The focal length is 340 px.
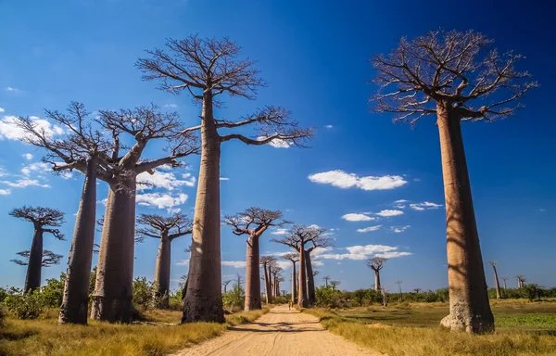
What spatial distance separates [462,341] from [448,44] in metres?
7.64

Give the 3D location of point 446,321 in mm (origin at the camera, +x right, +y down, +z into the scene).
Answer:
(3825, 3256, 7707)

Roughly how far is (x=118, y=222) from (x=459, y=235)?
10.2 metres

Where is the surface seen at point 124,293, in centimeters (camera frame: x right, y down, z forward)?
(-505, 380, 1116)

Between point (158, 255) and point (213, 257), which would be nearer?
point (213, 257)

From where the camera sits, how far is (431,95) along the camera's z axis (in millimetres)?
9688

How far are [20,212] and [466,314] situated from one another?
1081 inches

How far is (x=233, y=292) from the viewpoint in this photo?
40969mm

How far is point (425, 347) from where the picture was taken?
185 inches

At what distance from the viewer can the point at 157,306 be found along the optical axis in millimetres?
21672

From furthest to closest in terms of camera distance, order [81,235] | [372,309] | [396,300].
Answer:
[396,300] → [372,309] → [81,235]

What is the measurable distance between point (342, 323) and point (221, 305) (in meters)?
3.91

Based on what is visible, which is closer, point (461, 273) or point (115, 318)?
point (461, 273)

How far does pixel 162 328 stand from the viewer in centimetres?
793

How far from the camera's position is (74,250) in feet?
31.7

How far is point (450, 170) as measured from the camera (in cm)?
850

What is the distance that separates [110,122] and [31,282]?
1772 cm

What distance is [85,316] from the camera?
31.2ft

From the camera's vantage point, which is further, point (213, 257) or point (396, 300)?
point (396, 300)

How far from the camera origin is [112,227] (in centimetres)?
1124

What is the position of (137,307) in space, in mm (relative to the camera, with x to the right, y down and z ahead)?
(-6437, 5927, 15539)

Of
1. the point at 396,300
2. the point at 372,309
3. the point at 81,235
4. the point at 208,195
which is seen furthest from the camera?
the point at 396,300

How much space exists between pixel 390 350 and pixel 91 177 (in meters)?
9.37
